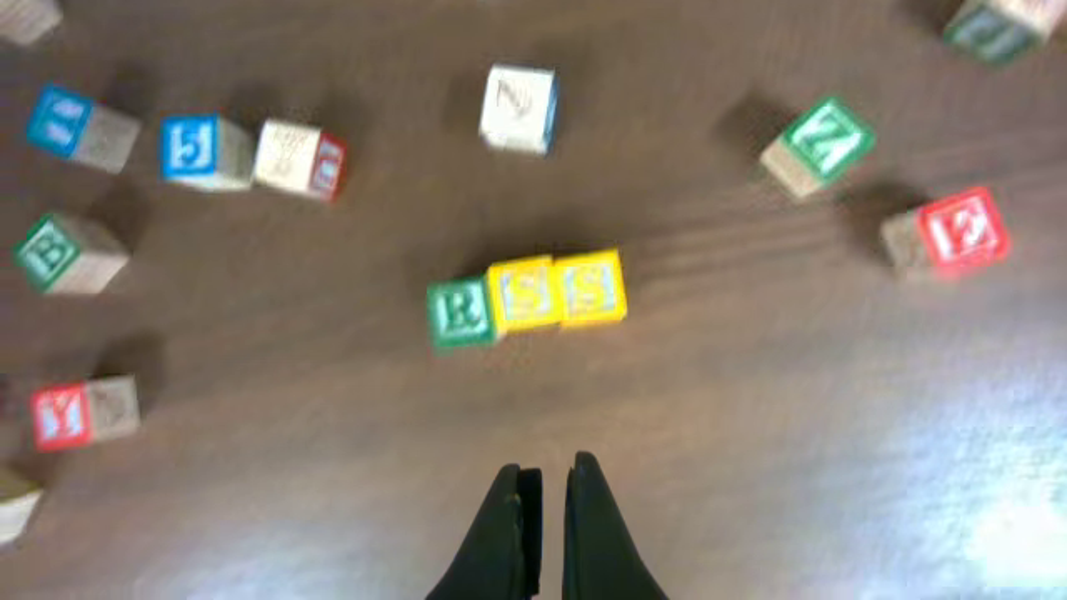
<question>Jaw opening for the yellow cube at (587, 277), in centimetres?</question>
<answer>About 3.0 cm.</answer>
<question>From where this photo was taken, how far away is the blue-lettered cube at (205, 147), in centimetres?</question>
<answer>About 27.2 cm.</answer>
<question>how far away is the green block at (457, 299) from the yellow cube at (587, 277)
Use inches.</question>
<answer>About 2.4 in.</answer>
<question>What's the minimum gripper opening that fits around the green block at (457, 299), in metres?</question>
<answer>About 0.030 m.</answer>
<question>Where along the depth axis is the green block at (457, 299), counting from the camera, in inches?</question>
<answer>About 10.1 in.</answer>
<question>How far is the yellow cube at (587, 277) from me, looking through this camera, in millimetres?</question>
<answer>About 250 mm.</answer>
